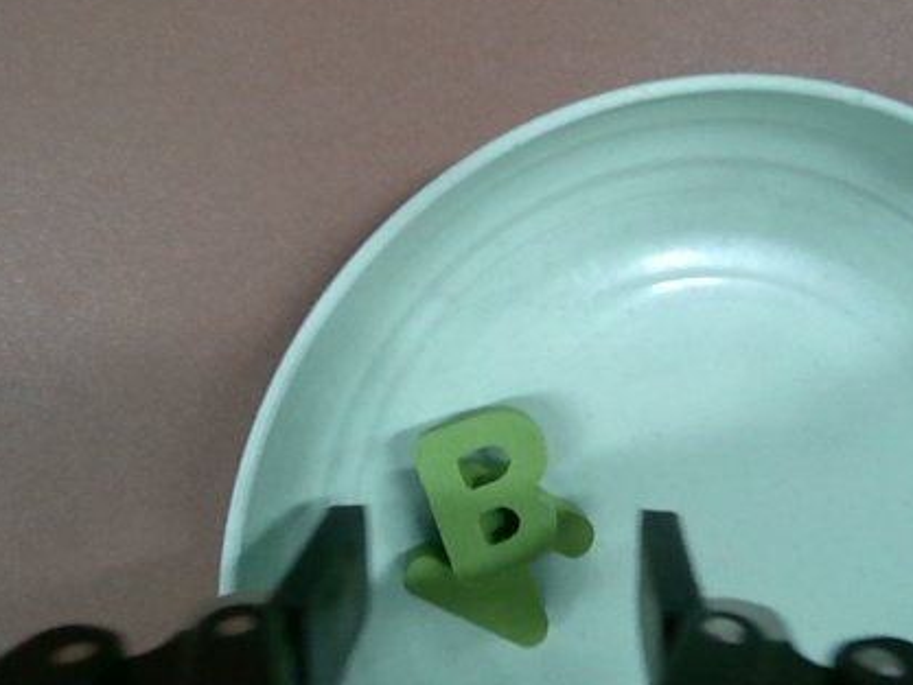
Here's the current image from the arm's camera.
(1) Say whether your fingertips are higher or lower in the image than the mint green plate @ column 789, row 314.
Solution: lower
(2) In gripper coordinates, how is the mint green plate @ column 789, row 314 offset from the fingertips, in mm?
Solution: 62 mm right; 47 mm up; 28 mm forward
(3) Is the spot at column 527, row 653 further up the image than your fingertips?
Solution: no
